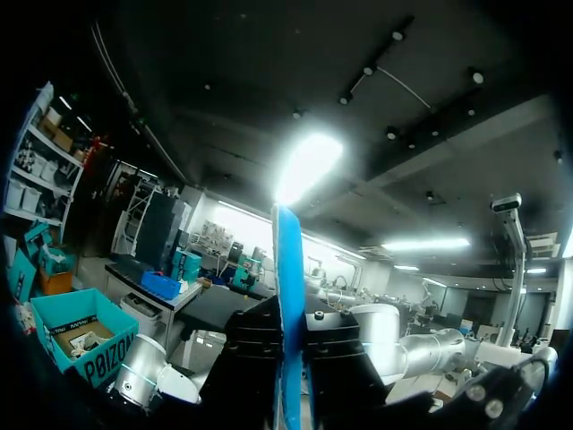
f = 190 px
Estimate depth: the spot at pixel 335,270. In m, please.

4.605 m

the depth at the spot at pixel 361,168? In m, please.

2.292 m

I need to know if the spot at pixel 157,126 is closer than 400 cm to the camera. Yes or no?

yes

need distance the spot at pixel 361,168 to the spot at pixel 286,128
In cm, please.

108.5 cm

